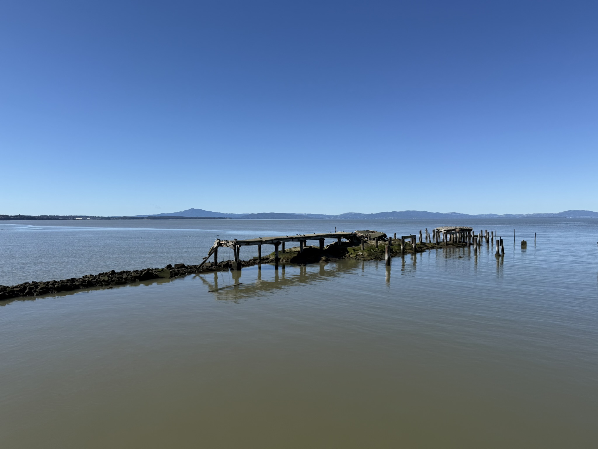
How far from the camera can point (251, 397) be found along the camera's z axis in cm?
784

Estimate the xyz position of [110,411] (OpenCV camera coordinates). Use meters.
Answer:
(-4.11, 4.05, 7.34)

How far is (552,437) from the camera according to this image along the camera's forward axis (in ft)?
20.6

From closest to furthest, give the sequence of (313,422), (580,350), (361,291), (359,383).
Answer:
(313,422)
(359,383)
(580,350)
(361,291)

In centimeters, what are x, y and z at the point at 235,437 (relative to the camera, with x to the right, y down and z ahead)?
(-122, 411, 651)

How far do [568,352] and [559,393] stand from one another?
2.71 m

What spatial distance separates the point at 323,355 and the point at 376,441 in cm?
375

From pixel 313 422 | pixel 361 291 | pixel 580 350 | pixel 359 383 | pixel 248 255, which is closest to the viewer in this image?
pixel 313 422

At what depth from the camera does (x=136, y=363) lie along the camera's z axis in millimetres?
9688

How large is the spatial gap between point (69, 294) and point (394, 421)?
18882mm

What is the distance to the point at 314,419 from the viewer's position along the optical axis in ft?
22.9

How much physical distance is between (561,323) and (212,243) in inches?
2093

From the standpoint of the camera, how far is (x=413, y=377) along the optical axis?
336 inches

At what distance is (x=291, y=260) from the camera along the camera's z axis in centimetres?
3081

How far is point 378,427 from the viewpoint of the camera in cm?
670

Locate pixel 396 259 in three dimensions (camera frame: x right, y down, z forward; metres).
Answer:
(9.51, 3.42, 33.06)

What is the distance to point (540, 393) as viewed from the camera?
25.1 feet

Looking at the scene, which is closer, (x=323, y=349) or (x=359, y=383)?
(x=359, y=383)

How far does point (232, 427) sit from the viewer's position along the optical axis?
678cm

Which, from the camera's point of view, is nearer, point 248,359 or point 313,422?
point 313,422

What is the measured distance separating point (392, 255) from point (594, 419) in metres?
28.8

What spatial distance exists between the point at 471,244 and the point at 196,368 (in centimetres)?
4766

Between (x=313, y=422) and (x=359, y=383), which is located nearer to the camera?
(x=313, y=422)
